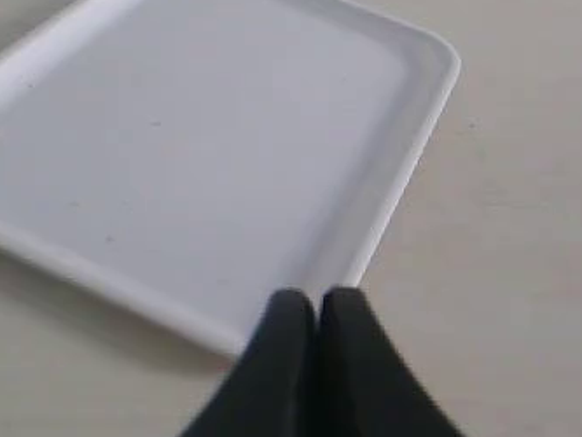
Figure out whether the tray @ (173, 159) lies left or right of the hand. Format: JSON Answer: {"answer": "left"}
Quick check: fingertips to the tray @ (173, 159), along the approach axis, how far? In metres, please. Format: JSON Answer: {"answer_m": 0.251}
